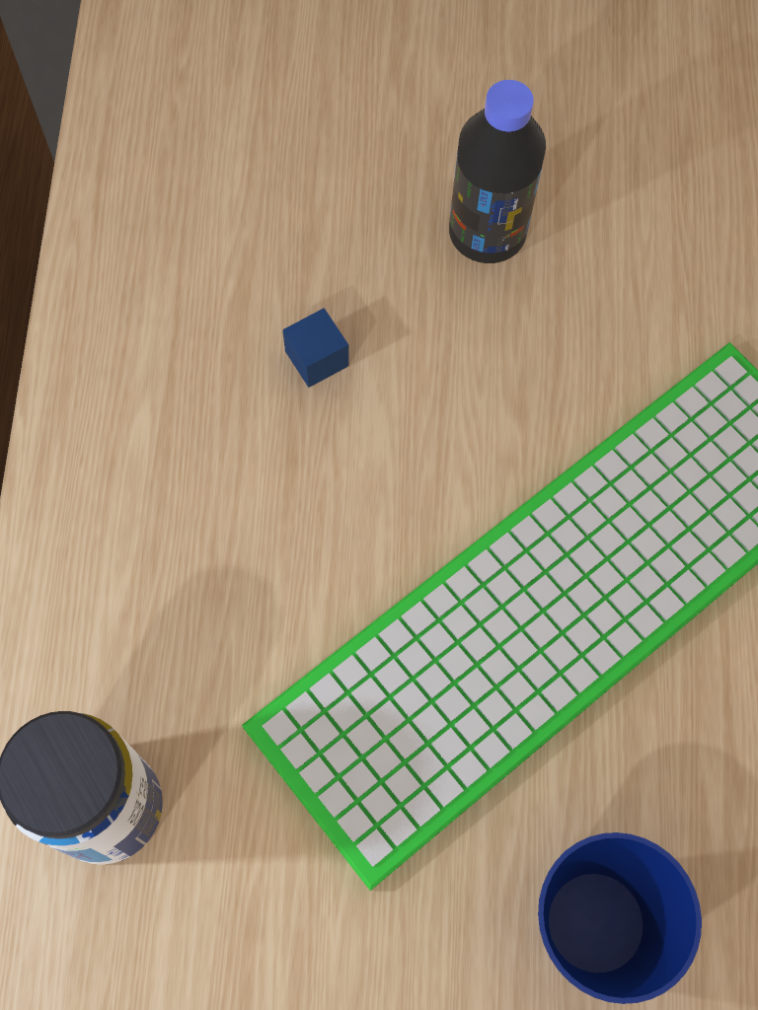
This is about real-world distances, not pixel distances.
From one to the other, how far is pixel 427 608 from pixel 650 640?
0.147 meters

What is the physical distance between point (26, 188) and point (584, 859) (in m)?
1.047

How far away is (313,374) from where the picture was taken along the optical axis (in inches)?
35.94

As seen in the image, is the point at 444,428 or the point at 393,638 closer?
the point at 393,638

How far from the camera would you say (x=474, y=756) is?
823 mm

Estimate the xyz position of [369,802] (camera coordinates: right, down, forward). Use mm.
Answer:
(-6, 184, 813)

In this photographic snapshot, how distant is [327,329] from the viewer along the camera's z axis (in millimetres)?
907

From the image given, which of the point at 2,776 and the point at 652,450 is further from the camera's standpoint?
the point at 652,450

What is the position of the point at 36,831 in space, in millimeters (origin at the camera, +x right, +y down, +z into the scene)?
(-179, 171, 684)

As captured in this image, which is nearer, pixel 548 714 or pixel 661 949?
pixel 661 949

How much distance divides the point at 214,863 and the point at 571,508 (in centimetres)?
32.7

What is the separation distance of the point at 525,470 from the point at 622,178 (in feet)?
0.829

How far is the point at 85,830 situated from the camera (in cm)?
69.2

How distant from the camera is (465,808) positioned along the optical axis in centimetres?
81.6

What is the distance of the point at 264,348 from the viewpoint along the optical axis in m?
0.938

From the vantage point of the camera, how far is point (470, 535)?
89.2cm

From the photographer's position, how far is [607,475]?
0.890 meters
